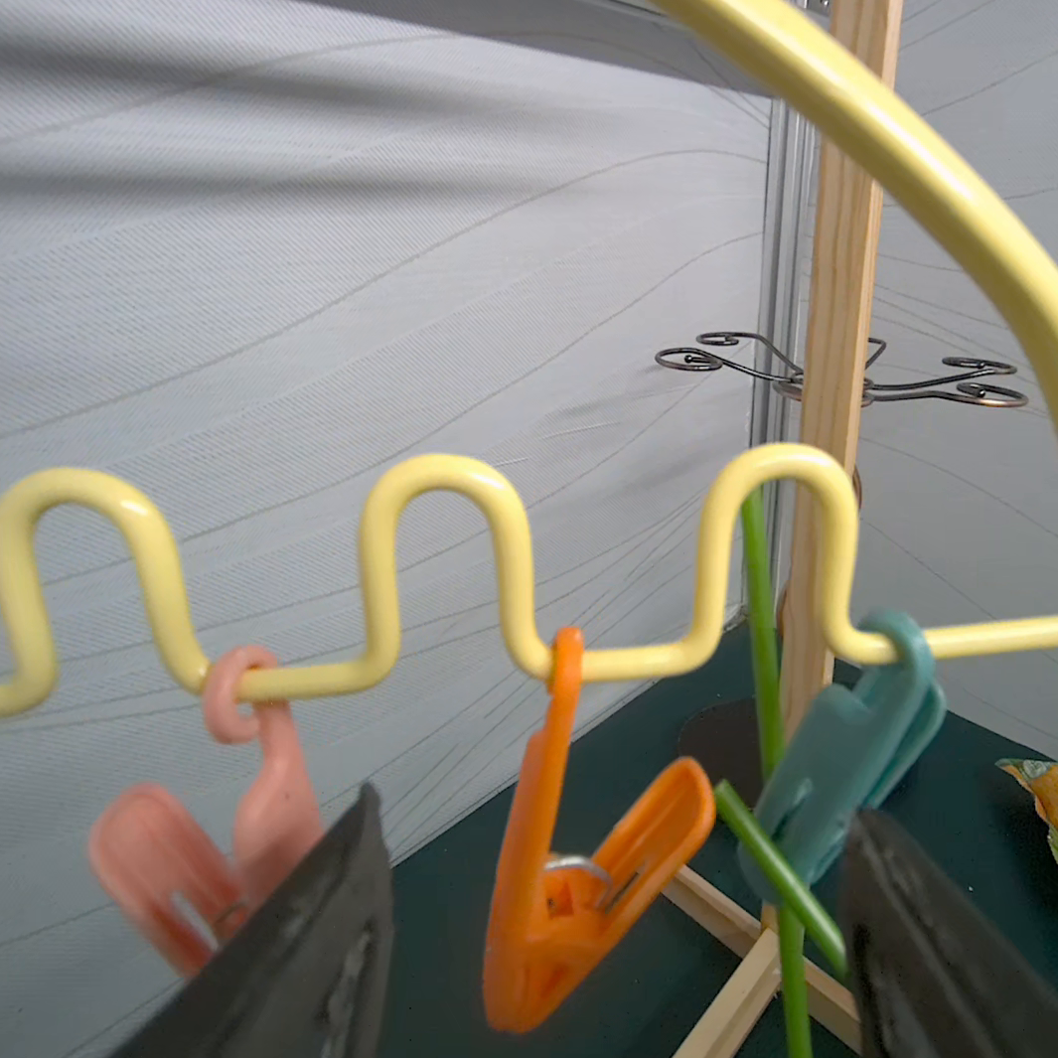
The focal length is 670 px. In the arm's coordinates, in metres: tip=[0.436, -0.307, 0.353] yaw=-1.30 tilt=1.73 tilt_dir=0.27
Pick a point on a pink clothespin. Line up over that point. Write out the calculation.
Pink clothespin: at (159, 856)
Where the gripper would land: (622, 939)
Gap right in the picture ≈ -0.062 m
Gap up in the picture ≈ -0.006 m, ignoring height (the point only appears above the landing spot because of the viewpoint)
Picture right, in the arm's axes = (cos(yaw), sin(yaw)) = (cos(-1.30), sin(-1.30)) = (0.267, -0.964)
Picture up, in the arm's axes = (-sin(yaw), cos(yaw)) = (0.964, 0.267)
Move = gap right × picture right + gap up × picture up = -0.062 × (0.267, -0.964) + (-0.006) × (0.964, 0.267) = (-0.022, 0.058) m
New position = tip + move = (0.436, -0.307) + (-0.022, 0.058) = (0.414, -0.249) m
Length of the move = √((-0.022)² + 0.058²) = 0.062 m
Already lined up (within 0.02 m)? 0.062 ≥ 0.02, so no
